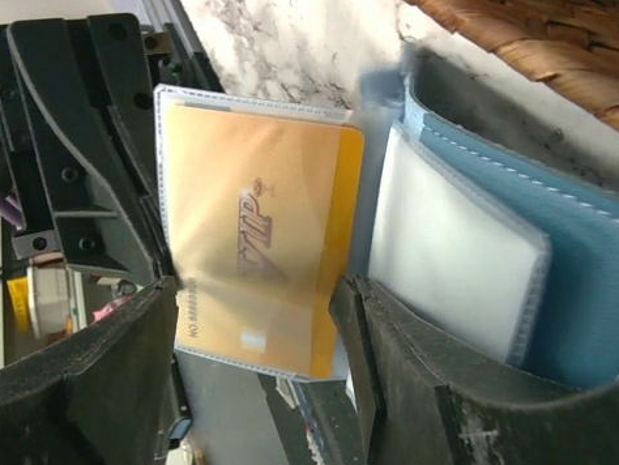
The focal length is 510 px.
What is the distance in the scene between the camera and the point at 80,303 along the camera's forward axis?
2.198m

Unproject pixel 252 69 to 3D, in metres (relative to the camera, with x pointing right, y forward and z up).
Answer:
(-0.040, 0.356, 0.114)

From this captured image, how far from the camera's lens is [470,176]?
0.122m

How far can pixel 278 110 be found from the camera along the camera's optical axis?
0.451 feet

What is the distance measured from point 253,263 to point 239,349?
0.032m

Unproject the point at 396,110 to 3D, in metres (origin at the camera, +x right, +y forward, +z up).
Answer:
(0.023, 0.139, 0.033)

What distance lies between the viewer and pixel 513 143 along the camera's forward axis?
165 mm

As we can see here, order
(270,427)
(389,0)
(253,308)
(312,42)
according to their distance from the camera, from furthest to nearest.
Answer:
(270,427) > (312,42) > (389,0) > (253,308)

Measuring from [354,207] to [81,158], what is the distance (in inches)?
3.95

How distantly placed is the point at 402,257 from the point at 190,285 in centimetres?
6.7

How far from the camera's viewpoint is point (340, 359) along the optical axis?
6.37 inches

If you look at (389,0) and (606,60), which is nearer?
(606,60)

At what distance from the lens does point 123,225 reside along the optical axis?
0.581ft

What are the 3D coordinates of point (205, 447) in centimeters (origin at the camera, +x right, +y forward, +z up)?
(-13.0, 63.7, -26.9)

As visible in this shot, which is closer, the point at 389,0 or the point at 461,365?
the point at 461,365

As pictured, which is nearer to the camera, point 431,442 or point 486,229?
point 431,442

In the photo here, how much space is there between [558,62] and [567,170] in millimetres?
97

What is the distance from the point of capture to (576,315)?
106 millimetres

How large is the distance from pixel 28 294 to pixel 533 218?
2413 millimetres

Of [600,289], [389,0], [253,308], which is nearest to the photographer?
[600,289]

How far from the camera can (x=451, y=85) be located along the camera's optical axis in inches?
7.30

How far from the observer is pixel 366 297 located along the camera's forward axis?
0.411 feet

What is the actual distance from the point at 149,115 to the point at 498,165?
13.6 cm
